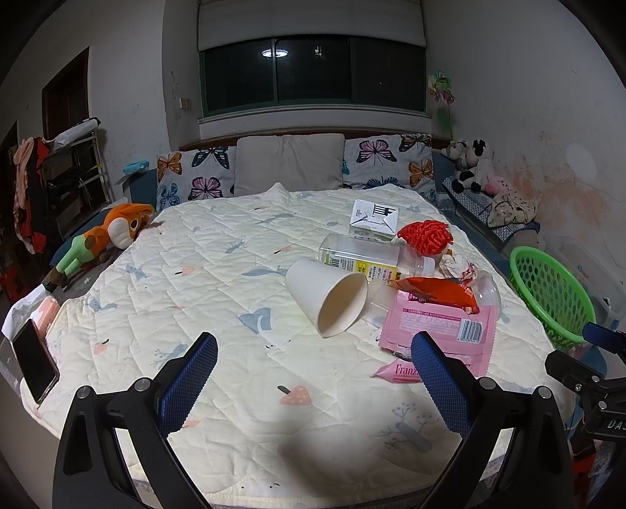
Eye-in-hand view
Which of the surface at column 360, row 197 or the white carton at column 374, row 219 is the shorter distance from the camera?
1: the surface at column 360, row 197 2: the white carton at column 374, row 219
2: the white carton at column 374, row 219
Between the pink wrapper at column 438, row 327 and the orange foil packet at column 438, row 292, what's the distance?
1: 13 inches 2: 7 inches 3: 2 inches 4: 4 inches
3: 2 inches
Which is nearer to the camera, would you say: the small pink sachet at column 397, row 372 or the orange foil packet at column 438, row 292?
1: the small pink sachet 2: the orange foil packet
1: the small pink sachet
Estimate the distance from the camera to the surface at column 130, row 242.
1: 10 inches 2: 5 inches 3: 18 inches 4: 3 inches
3: 18 inches
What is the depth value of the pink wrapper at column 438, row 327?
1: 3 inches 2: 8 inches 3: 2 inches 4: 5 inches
2: 8 inches
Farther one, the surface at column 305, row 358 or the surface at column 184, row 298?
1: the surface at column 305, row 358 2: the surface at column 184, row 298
2: the surface at column 184, row 298
